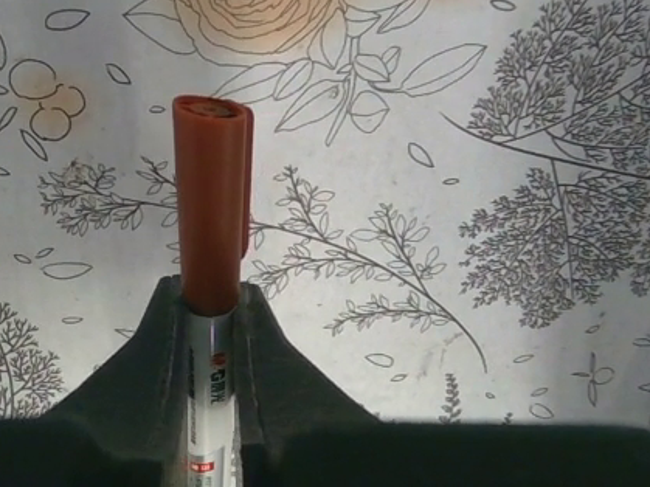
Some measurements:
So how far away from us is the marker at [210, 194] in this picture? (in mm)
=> Around 108 mm
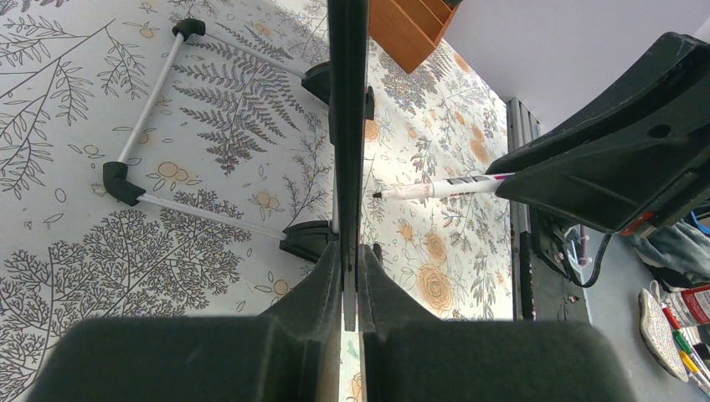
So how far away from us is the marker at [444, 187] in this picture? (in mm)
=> Around 199 mm
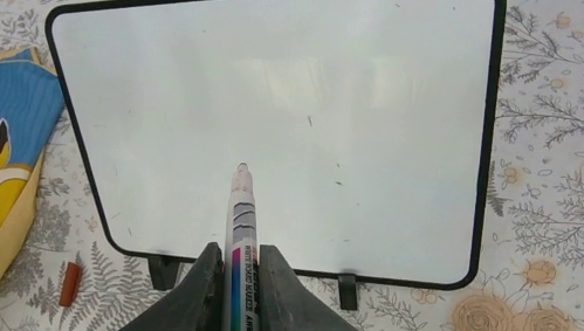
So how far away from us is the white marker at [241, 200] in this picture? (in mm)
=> Around 178 mm
